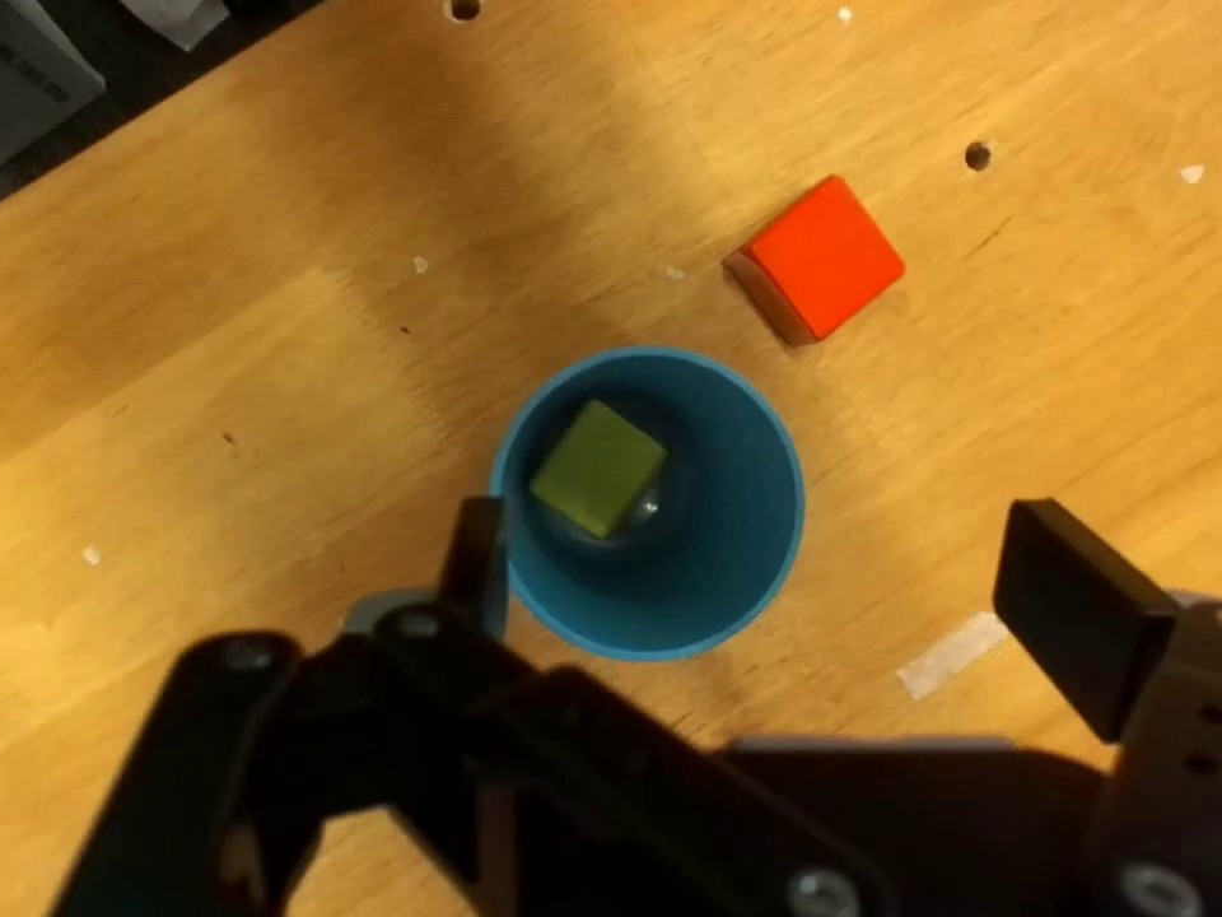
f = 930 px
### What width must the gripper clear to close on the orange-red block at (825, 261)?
48 millimetres, roughly.

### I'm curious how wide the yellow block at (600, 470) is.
Best guess: 31 millimetres.

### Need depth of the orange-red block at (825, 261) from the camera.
The camera is 302 millimetres from the orange-red block at (825, 261).

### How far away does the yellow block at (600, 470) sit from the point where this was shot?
Estimated at 291 millimetres.

